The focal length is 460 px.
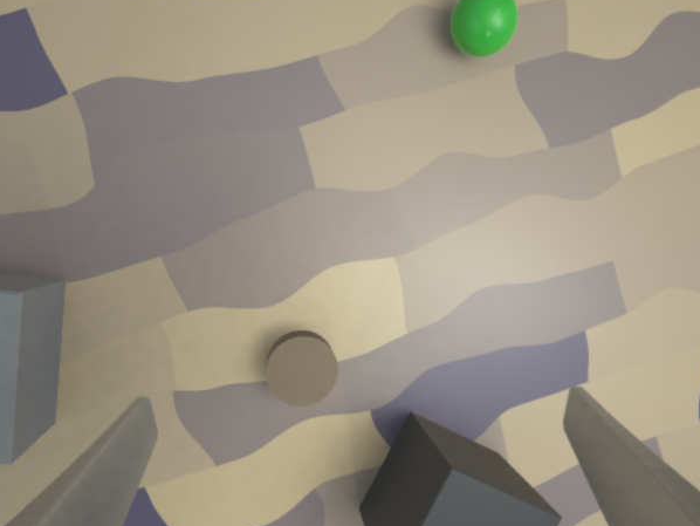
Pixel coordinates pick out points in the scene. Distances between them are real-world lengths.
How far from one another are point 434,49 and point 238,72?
0.085 m

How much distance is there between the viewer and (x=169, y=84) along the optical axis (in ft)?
0.611

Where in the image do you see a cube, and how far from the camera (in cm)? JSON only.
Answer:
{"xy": [452, 496], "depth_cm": 16.6}

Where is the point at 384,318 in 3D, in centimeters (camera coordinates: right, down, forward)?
(1.6, 2.5, 21.0)

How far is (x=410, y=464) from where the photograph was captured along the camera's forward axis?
0.192 m

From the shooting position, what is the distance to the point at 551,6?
0.690 ft

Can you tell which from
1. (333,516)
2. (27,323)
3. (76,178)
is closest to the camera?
(27,323)

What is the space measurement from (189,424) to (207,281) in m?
0.062

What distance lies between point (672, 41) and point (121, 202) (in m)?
0.262

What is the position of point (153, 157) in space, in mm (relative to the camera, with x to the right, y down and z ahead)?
(-79, -42, 188)

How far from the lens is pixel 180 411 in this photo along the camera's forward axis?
0.198 m

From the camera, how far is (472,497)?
0.168 meters

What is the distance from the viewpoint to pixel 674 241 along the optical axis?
232 millimetres

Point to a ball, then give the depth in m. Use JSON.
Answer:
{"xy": [484, 21], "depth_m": 0.180}

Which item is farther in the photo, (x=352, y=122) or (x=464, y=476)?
(x=352, y=122)

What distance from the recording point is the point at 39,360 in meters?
0.169

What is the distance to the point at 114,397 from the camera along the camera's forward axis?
7.60 inches

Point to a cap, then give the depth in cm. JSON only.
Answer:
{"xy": [301, 368], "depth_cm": 19.3}

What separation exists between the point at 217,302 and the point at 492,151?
0.140m

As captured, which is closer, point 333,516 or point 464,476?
point 464,476
